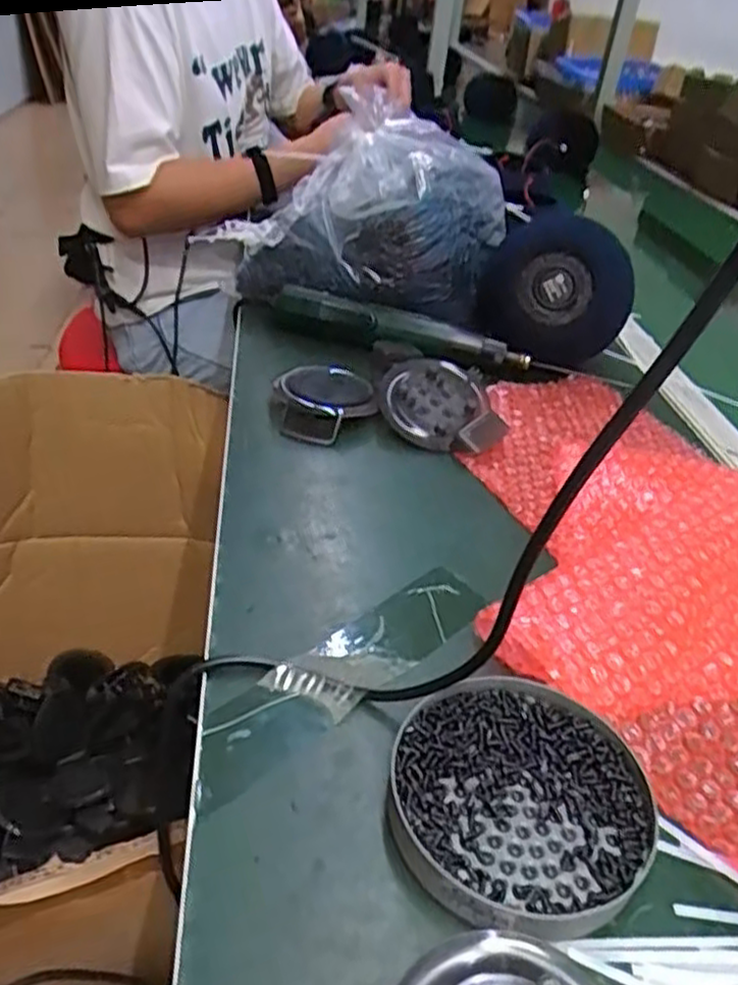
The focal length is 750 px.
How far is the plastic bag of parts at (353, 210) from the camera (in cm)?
73.6
